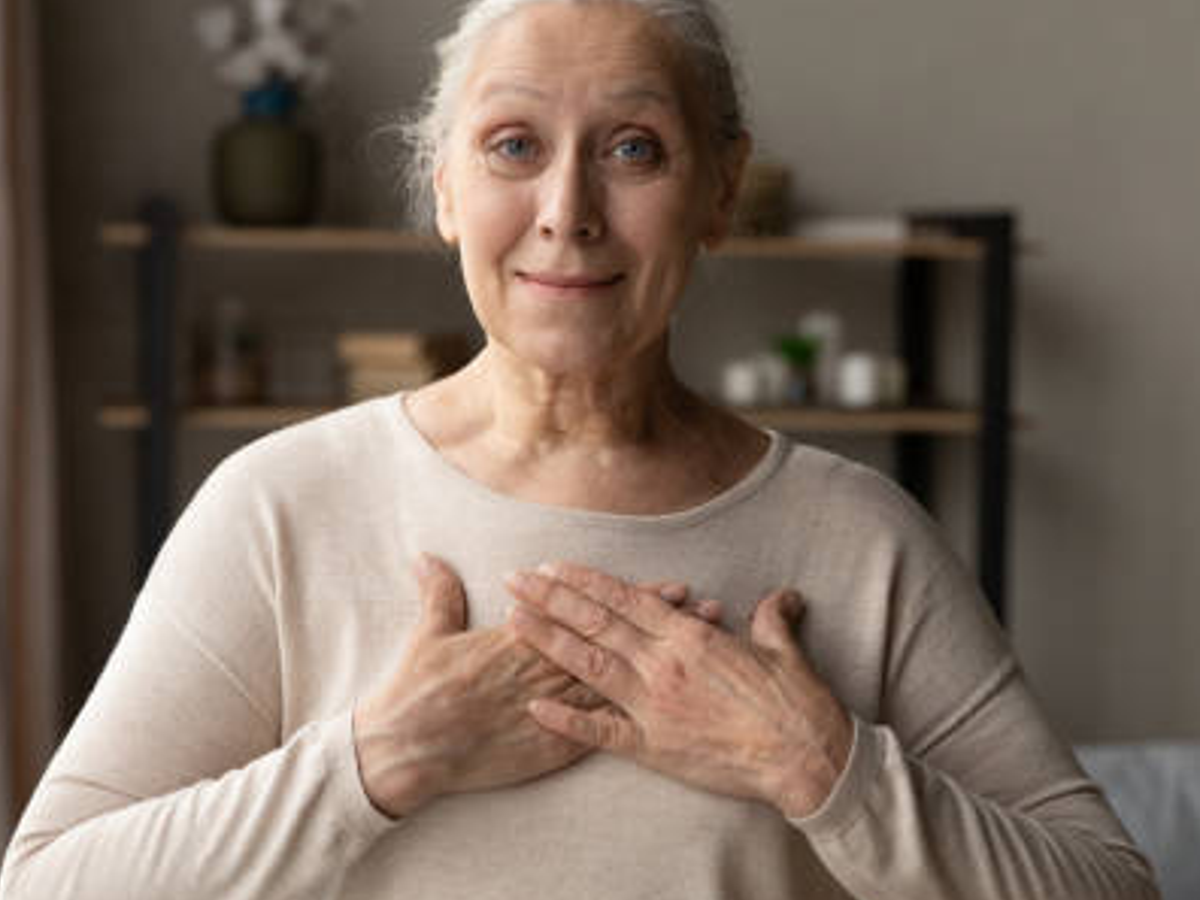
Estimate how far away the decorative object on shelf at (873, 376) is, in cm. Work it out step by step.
Edge pixels: (833, 379), (904, 379)
True span ~ 13.5 cm
Span in pixels = 904 - 833 = 71 px
Focal length ~ 1830 px
Depth = focal length * true span / span in pixels = 1830 * 13.5 / 71 = 348.0 cm
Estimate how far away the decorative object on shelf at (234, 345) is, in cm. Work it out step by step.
Edge pixels: (229, 298), (229, 406)
True span ~ 20.4 cm
Span in pixels = 406 - 298 = 108 px
Depth = focal length * true span / span in pixels = 1830 * 20.4 / 108 = 345.7 cm
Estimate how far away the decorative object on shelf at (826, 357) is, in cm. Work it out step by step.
Edge pixels: (812, 309), (833, 397)
True span ~ 17.6 cm
Span in pixels = sqrt((833 - 812)**2 + (397 - 309)**2) = 90 px
Depth = focal length * true span / span in pixels = 1830 * 17.6 / 90 = 357.9 cm
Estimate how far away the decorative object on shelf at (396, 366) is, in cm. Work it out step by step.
Edge pixels: (340, 369), (473, 347)
True span ~ 24.4 cm
Span in pixels = sqrt((473 - 340)**2 + (369 - 347)**2) = 135 px
Depth = focal length * true span / span in pixels = 1830 * 24.4 / 135 = 330.8 cm
